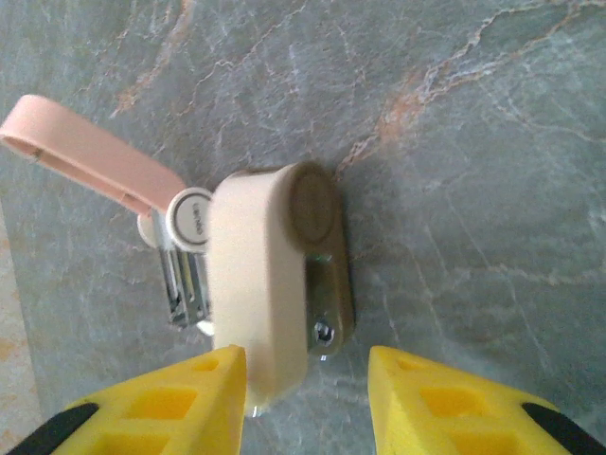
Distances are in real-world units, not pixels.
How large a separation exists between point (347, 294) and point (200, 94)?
105 millimetres

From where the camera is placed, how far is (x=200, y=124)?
0.161 metres

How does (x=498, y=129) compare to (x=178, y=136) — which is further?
(x=178, y=136)

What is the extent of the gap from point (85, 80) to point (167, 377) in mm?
232

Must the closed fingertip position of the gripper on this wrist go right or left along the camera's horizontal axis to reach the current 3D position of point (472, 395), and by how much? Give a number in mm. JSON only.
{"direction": "right", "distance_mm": 31}

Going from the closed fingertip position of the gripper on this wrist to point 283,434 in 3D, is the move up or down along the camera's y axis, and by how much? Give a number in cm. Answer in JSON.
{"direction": "down", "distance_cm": 5.4}

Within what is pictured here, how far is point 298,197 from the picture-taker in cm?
10.3

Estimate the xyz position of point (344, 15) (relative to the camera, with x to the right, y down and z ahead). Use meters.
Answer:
(0.011, -0.061, 0.107)

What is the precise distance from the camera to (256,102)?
13.6cm

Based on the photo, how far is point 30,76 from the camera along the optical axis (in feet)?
0.999

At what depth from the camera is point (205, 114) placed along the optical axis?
15.7cm

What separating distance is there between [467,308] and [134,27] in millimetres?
198

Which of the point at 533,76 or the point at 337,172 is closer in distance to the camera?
the point at 533,76

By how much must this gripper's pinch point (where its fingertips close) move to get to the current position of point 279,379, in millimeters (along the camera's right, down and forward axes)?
(-7, 6, 4)

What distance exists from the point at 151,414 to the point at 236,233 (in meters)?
0.046

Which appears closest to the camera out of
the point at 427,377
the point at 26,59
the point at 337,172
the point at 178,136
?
the point at 427,377

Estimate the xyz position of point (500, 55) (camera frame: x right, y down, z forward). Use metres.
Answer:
(0.044, -0.038, 0.083)

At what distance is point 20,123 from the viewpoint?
0.363 feet

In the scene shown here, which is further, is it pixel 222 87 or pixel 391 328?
pixel 222 87

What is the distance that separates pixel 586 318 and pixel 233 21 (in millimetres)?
143

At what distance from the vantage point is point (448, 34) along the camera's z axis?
9.0 cm

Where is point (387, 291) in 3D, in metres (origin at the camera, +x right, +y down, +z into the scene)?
(0.025, 0.020, 0.112)

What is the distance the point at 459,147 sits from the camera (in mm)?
92

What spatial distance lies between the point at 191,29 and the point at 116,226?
5.41 inches

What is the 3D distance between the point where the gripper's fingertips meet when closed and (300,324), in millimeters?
13

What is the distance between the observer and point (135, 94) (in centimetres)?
19.4

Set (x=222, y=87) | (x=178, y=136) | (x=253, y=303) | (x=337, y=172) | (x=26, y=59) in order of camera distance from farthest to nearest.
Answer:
(x=26, y=59) → (x=178, y=136) → (x=222, y=87) → (x=337, y=172) → (x=253, y=303)
